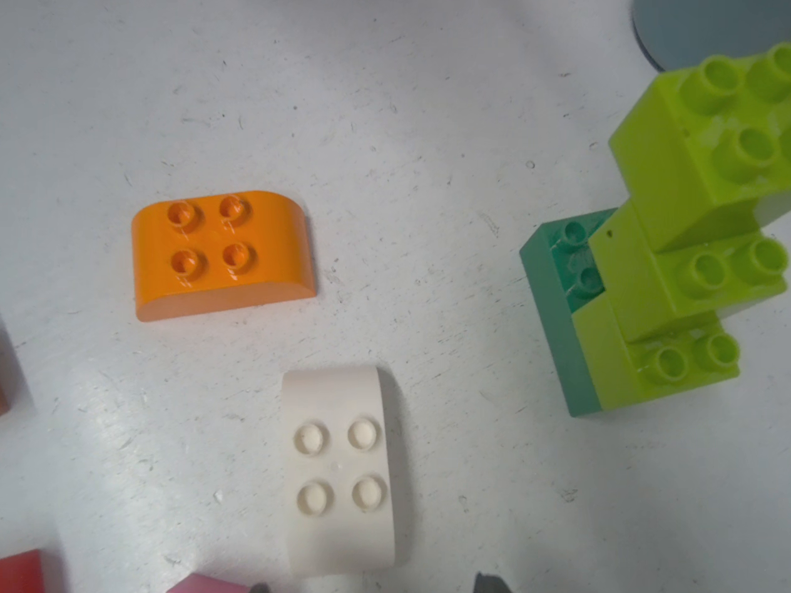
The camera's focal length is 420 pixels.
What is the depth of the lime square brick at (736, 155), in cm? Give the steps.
Actual size ≈ 3.7 cm
Edge pixels: (701, 63), (763, 226)
Size in pixels = √((763 − 701)² + (226 − 63)²) = 174 px
Depth = focal length × actual size ÷ size in pixels = 420 × 3.7 ÷ 174 = 8.9 cm
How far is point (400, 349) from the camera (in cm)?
15.2
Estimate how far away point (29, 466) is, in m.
0.138
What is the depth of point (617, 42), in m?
0.187
